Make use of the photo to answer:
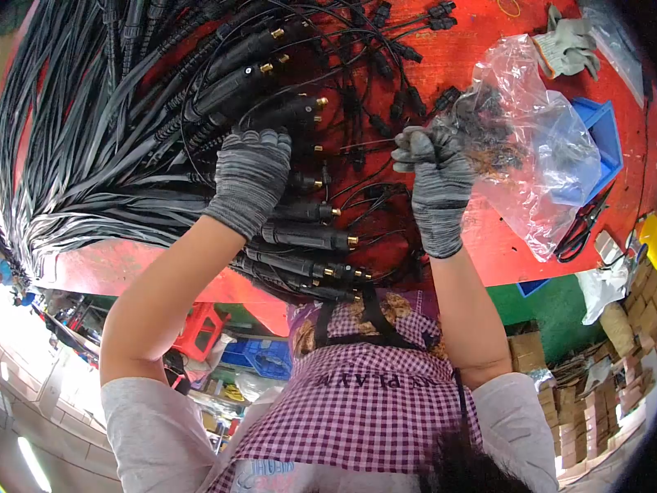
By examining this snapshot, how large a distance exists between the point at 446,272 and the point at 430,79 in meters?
0.248

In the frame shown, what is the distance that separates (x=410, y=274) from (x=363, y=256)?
96mm

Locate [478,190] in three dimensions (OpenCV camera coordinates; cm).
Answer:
(24.1, -8.9, 34.6)

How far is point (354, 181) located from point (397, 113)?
115 millimetres

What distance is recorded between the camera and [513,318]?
4.641 feet

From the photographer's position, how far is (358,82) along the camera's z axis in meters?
0.268

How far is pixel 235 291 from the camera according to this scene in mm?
562

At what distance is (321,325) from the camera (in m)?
0.409

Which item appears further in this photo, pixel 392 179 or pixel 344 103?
pixel 392 179

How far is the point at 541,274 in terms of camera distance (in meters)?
0.412

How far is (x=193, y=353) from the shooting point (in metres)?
1.647

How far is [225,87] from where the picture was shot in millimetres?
208

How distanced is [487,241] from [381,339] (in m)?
0.258

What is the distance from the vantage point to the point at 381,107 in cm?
28.6

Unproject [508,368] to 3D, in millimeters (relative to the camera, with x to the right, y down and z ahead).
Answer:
(245, 159, 244)

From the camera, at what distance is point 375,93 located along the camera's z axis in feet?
0.899

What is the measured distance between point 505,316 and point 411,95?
6.081 feet

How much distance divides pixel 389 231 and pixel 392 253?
0.046 meters

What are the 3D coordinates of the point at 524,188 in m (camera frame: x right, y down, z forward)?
(0.215, -0.063, 0.208)
